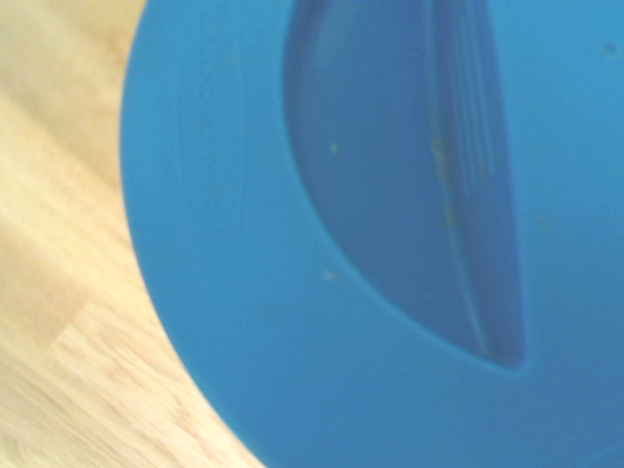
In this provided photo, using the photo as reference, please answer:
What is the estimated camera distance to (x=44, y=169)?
36.0 cm

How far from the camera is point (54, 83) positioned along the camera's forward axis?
0.35m

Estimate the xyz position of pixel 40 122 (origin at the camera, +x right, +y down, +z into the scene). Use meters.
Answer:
(-0.163, -0.063, 0.356)

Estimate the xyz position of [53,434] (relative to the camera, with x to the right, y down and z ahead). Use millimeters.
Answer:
(-165, 131, 379)

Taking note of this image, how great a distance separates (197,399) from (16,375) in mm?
113

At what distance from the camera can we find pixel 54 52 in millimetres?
352

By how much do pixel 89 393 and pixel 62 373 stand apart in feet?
0.07

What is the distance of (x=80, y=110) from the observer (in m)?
0.36

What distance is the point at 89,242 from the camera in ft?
1.22

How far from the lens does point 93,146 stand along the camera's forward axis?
366mm

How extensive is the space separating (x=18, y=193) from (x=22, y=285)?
0.184 feet

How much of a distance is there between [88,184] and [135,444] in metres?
0.17

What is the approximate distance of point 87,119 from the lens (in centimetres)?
36.3

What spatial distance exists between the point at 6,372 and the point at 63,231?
9.4cm

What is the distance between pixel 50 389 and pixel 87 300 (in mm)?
60

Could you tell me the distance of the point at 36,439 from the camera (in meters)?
0.38

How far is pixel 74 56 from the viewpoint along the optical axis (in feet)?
1.17

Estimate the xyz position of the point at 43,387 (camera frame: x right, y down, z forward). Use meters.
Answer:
(-0.169, 0.100, 0.375)
